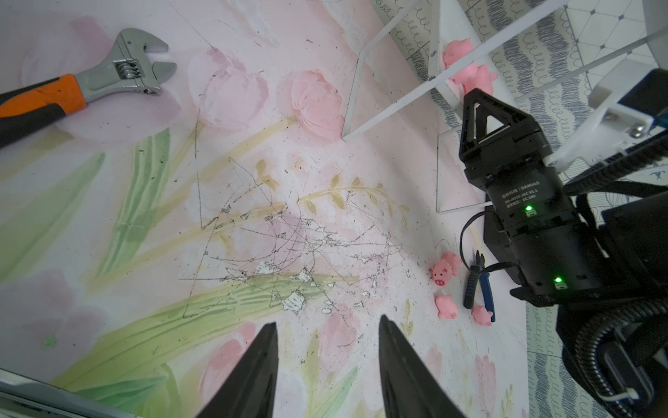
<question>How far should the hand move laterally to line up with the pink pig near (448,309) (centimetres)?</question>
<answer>right by 21.8 centimetres</answer>
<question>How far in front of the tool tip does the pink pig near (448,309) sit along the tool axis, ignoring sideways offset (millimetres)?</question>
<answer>236 millimetres</answer>
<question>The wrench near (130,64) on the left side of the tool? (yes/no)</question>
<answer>yes</answer>
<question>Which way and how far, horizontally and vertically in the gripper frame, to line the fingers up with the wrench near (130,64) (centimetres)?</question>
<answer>left by 18.1 centimetres, up by 9.7 centimetres</answer>
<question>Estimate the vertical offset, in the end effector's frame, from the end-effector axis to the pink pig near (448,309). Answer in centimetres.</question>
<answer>down by 26.6 centimetres</answer>
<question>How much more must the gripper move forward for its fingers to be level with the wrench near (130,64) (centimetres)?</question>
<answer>18.2 centimetres</answer>
